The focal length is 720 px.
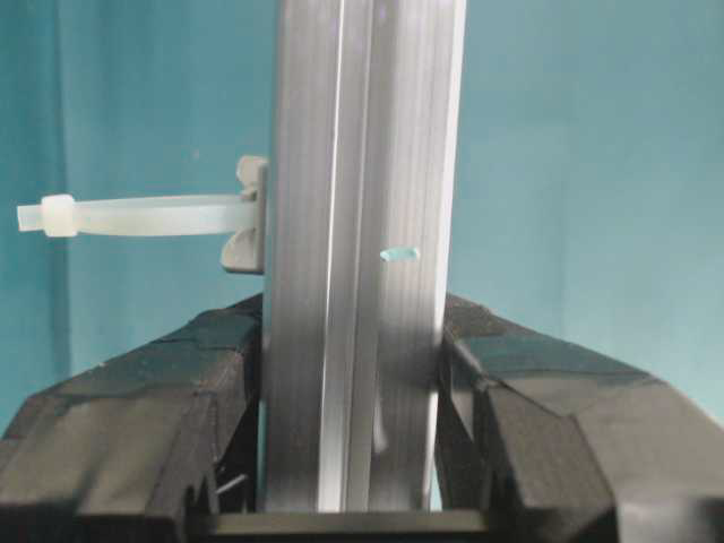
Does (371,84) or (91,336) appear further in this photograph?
(91,336)

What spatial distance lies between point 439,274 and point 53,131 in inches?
16.22

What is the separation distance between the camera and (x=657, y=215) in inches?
19.06

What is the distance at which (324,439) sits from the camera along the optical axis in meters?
0.121

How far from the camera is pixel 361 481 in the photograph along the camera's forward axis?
0.123 meters

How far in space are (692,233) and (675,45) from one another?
0.409 feet

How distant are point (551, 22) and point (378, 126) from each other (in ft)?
1.286

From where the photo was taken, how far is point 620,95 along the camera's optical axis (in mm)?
470

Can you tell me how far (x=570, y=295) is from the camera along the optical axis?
1.618 feet

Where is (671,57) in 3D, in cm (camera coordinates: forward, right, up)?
(46.6, 21.0, 13.7)

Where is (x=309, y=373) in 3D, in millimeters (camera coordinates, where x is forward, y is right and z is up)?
(119, -7, -18)

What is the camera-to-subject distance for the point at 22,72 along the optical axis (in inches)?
17.98

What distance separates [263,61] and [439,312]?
1.251ft

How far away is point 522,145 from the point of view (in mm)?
475

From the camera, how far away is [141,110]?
47.1 cm

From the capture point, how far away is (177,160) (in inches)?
18.75

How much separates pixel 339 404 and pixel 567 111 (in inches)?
15.72

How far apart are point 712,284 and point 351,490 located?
1.460ft

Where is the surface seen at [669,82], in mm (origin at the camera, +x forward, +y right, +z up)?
(469, 210, 121)

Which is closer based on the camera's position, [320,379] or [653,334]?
[320,379]
